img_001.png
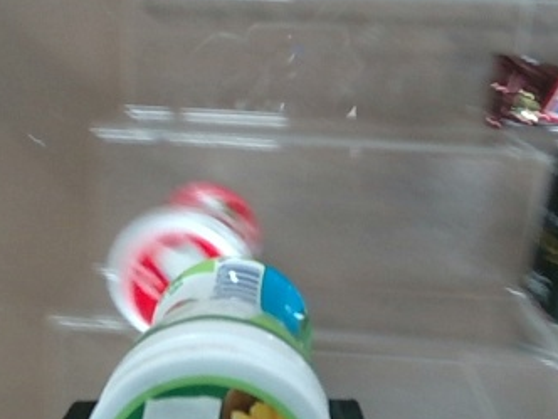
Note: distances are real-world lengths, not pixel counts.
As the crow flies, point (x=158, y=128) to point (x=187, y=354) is thirty-one centimetres.
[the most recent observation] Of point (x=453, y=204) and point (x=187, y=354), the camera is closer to point (x=187, y=354).
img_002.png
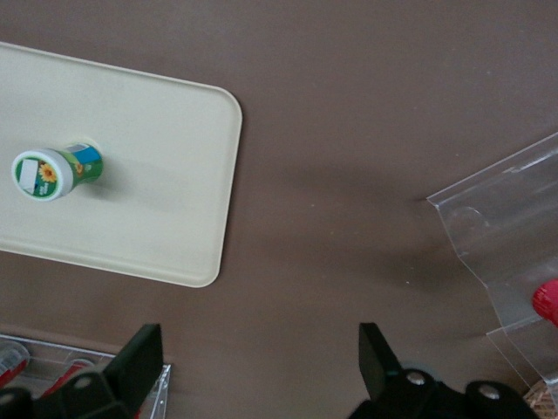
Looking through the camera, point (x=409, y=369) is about ten centimetres away.
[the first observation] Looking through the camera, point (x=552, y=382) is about forty-three centimetres away.
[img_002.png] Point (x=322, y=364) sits fifty-two centimetres from the camera.
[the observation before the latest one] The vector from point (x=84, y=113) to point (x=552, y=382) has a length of thirty-five centimetres.
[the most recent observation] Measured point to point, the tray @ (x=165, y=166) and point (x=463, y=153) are thirty-seven centimetres apart.
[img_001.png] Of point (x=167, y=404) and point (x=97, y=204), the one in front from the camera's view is point (x=167, y=404).
